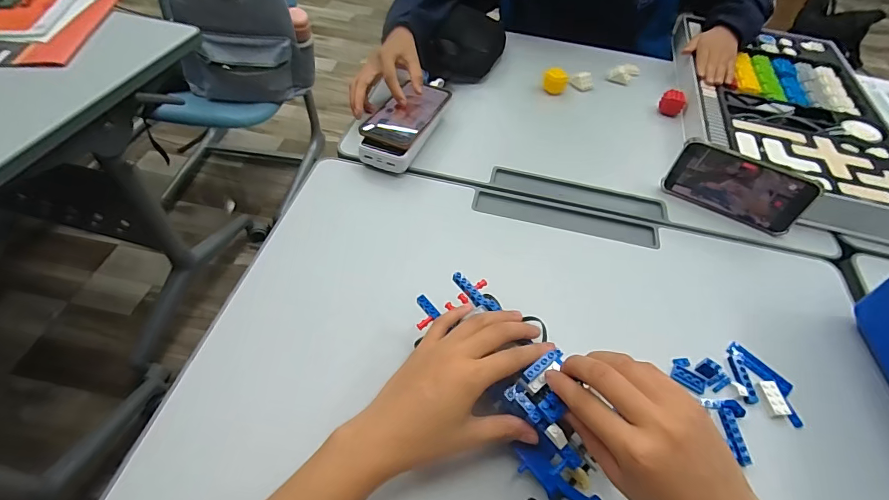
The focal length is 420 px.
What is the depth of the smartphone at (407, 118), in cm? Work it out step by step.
Opposite edges: (359, 132), (450, 92)
Real size across the line of sight ≈ 14.2 cm
Apparent size = √((450 − 359)² + (132 − 92)²) = 99 px
Depth = focal length × real size / apparent size = 420 × 14.2 / 99 = 60.2 cm
